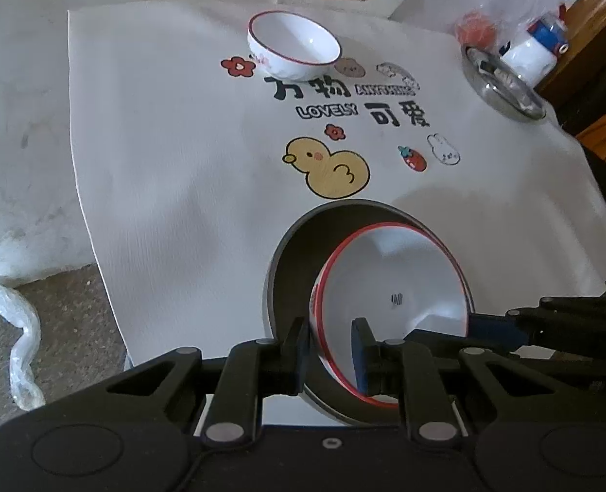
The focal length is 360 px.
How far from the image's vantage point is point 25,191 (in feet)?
1.490

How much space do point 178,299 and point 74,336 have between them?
69.2cm

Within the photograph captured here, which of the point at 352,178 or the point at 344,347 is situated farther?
the point at 352,178

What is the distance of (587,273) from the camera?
1.170ft

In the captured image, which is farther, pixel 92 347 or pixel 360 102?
pixel 92 347

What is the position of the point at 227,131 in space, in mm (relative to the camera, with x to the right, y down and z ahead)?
(-58, -86, 261)

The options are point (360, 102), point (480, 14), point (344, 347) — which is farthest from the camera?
point (480, 14)

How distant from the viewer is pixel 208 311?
0.200m

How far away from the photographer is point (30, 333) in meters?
0.611

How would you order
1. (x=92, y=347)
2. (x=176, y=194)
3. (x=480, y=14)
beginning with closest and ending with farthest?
1. (x=176, y=194)
2. (x=480, y=14)
3. (x=92, y=347)

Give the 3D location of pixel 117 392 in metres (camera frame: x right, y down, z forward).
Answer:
(-0.045, 0.035, 0.073)

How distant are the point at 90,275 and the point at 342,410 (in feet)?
2.643

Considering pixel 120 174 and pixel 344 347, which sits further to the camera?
pixel 120 174

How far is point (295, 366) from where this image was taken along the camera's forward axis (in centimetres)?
10.2

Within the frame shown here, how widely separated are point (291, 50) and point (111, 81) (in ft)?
0.575

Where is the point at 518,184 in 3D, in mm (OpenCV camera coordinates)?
(260, -74, 380)

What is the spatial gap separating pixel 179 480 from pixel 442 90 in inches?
18.96

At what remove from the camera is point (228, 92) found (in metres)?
0.280

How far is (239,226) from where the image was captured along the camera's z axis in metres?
0.230

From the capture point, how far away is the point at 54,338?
0.667m

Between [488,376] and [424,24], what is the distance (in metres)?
0.608

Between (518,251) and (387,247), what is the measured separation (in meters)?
0.223

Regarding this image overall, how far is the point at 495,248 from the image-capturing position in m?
0.313
